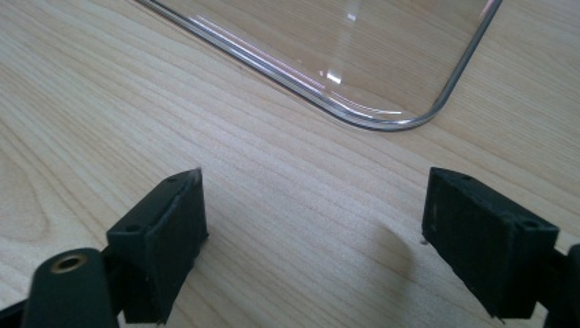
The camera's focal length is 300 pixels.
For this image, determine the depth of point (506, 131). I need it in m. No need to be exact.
The z-distance from the camera to point (506, 131) is 0.15m.
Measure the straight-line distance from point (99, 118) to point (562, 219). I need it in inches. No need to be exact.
In the real scene, point (99, 118) and point (562, 219) are separated by 8in, point to point.
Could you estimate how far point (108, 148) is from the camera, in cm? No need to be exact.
In this image, the depth of point (108, 148) is roughly 12cm.
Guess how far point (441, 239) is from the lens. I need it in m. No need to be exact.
Point (441, 239) has a depth from the camera of 0.09m.
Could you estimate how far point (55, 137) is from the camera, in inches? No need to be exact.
From where the picture was taken, point (55, 137) is about 5in away.
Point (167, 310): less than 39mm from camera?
No.
